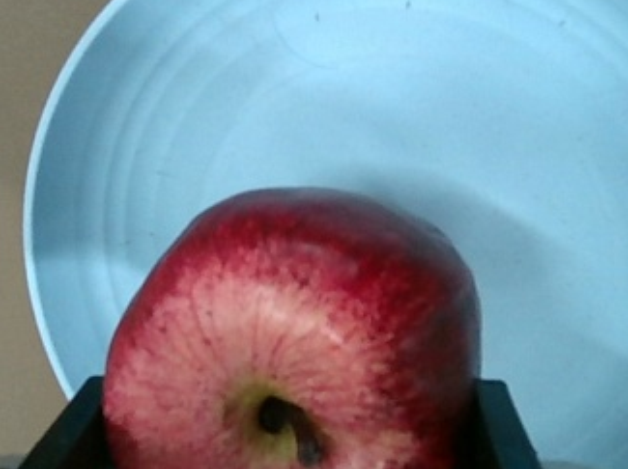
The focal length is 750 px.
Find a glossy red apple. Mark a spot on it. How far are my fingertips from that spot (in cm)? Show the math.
Where the fingertips would meet: pixel (295, 435), depth ≈ 16.4 cm
Glossy red apple: pixel (292, 383), depth ≈ 13.1 cm
Forward = object depth − fingertip depth = 13.1 − 16.4 = -3.3 cm
Right of the fingertips ≈ 0.2 cm
Down from the fingertips ≈ -2.2 cm
Total distance = √(forward² + right² + down²) = √((-3.3)² + 0.2² + (-2.2)²) = 4.0 cm
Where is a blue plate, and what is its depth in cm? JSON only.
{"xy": [607, 184], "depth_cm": 18.4}
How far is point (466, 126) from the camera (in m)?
0.19
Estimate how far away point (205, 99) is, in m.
0.20
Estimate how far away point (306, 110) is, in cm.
20.0
